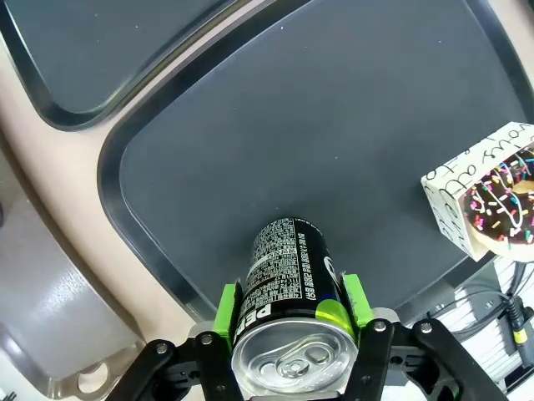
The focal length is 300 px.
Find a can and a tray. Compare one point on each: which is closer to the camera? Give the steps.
Can: pixel (294, 338), depth ≈ 9.8 cm
Tray: pixel (315, 113), depth ≈ 19.4 cm
Comparison: 9.8 < 19.4
Closer to the camera: can
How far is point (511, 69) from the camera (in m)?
0.170
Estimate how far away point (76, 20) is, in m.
0.178
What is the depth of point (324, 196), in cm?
21.0
